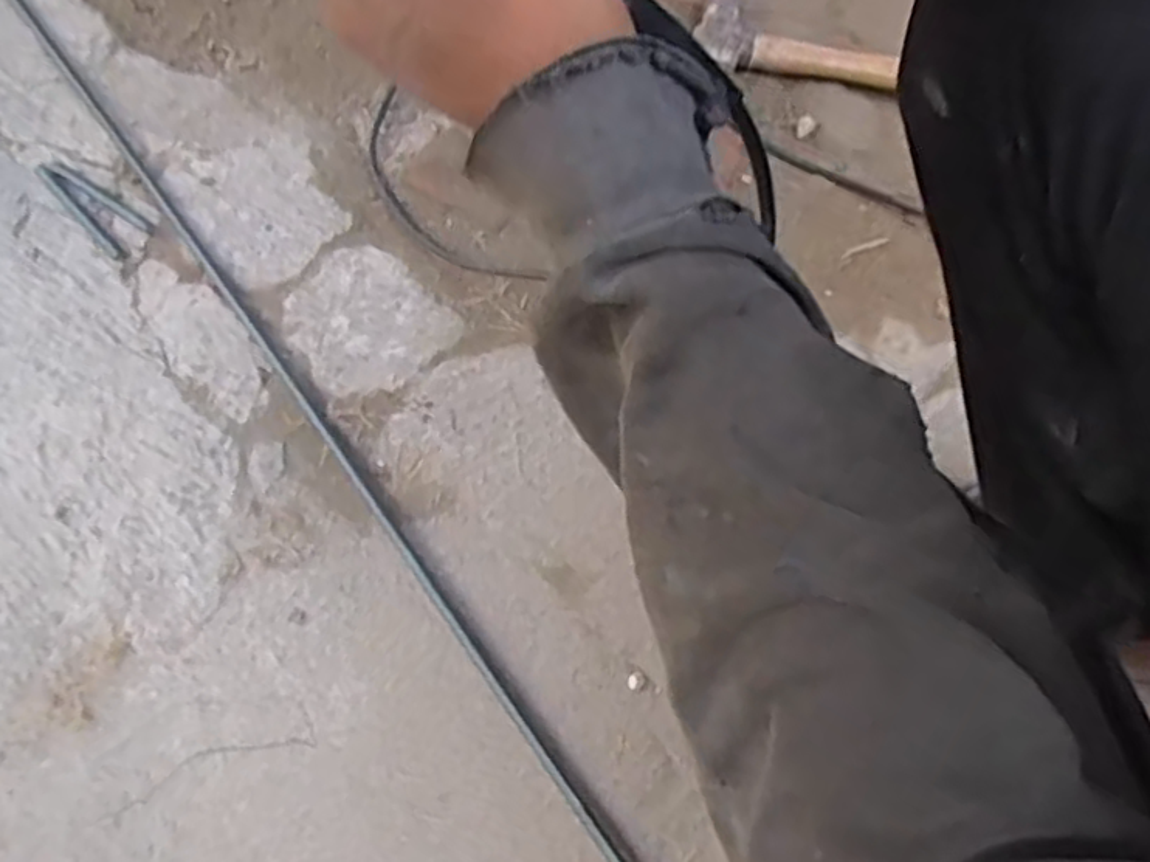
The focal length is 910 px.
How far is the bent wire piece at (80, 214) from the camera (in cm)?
68.4
